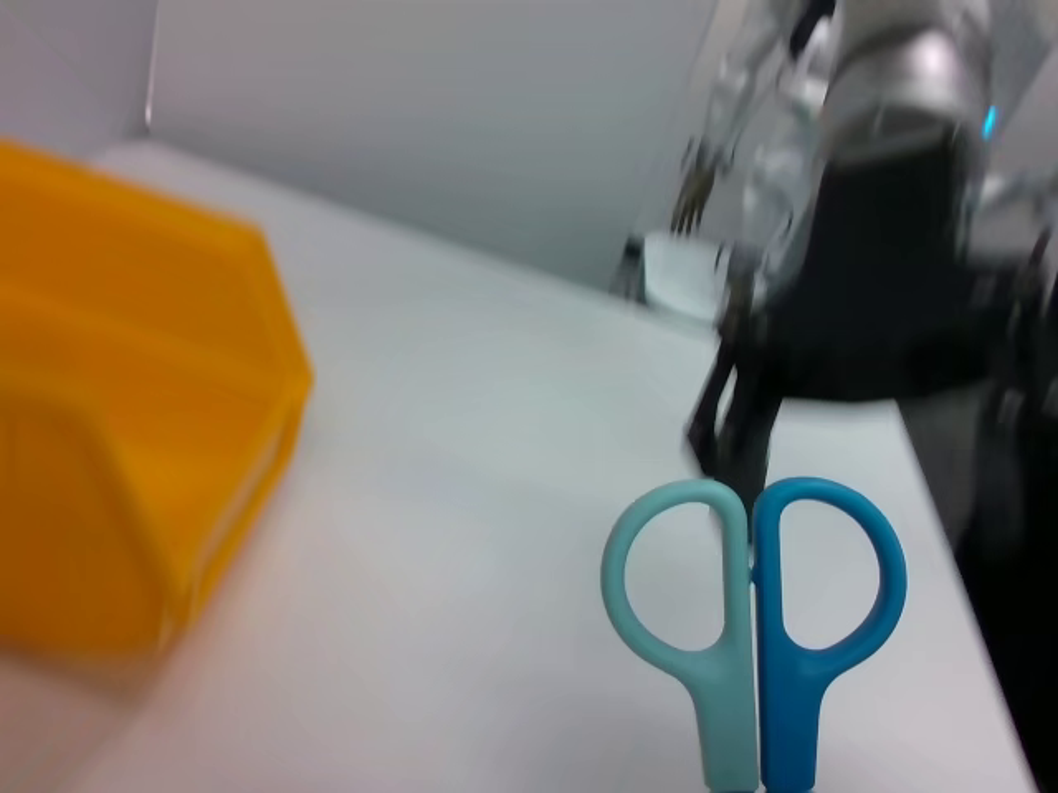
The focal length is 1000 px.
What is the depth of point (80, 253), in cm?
41.7
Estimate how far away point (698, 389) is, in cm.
67.9
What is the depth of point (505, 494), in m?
0.521
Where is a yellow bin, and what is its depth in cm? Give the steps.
Location: (156, 379)
Opposite edges: (155, 197), (155, 650)
Span in the image = 650 - 197 = 453 px
Real span ≈ 18.0 cm
Depth = focal length * real span / span in the image = 1000 * 18.0 / 453 = 39.7 cm
